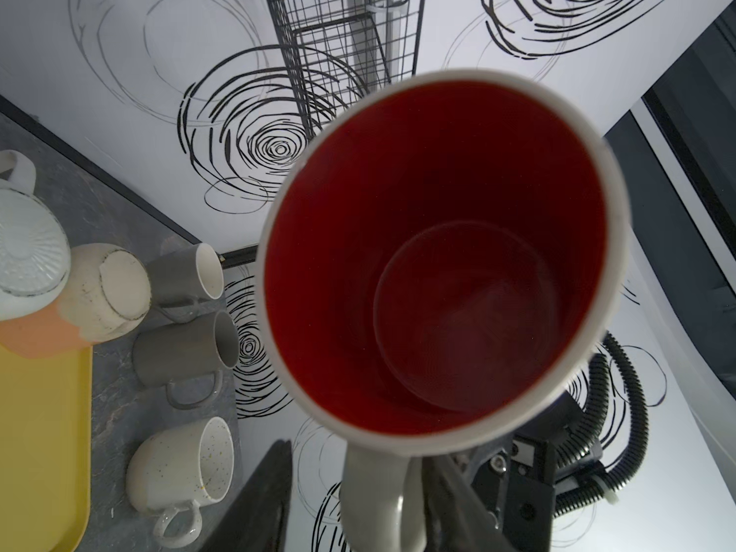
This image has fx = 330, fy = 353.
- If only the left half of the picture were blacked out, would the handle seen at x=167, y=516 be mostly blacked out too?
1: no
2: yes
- 2
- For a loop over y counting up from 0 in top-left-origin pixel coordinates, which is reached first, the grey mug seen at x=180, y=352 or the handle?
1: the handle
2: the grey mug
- 2
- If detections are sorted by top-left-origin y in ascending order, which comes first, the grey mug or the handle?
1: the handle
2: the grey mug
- 2
